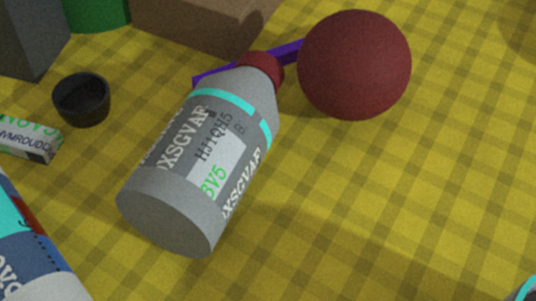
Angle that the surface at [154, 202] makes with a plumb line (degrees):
1°
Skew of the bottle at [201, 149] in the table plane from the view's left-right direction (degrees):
66°
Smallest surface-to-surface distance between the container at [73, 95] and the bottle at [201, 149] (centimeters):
5.1 cm
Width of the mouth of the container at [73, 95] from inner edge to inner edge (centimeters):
3.1 cm
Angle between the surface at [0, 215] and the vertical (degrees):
62°
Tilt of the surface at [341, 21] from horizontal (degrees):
23°
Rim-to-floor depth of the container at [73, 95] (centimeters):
1.3 cm
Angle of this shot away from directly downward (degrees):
36°
